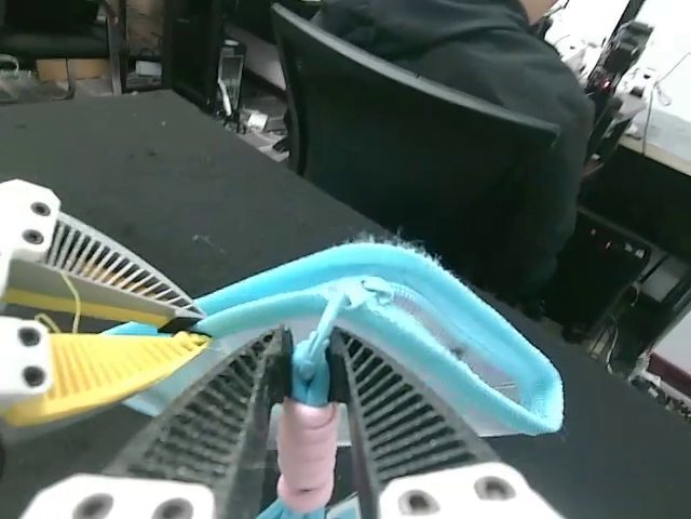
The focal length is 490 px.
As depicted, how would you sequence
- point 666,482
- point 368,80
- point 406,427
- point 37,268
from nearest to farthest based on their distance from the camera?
point 406,427, point 37,268, point 666,482, point 368,80

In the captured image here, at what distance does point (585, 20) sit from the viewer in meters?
1.184

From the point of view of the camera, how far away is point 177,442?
0.088 metres

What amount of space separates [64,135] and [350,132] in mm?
354

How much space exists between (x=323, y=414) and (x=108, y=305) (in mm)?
92

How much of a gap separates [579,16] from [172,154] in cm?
109.3

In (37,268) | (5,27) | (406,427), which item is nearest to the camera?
(406,427)

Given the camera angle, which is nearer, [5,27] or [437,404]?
[437,404]

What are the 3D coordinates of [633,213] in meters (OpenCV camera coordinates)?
(0.890, -0.147, 1.554)

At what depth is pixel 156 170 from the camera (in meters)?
0.514

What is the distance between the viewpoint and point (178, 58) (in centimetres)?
190.8

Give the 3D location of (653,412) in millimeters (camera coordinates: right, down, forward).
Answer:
(264, 134, 428)

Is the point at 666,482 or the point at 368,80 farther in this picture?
the point at 368,80

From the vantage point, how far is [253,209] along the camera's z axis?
0.507 metres

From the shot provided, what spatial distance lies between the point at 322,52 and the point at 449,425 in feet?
2.025

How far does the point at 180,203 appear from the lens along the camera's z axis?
483mm

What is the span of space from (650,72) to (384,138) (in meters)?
0.987

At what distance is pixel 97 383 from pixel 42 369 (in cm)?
1.6

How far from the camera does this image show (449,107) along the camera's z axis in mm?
590

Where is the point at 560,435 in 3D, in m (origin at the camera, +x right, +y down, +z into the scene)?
(0.163, 0.138, 0.384)

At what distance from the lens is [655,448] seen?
0.398m

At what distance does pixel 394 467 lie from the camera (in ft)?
0.278

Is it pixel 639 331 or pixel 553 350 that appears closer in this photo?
pixel 553 350
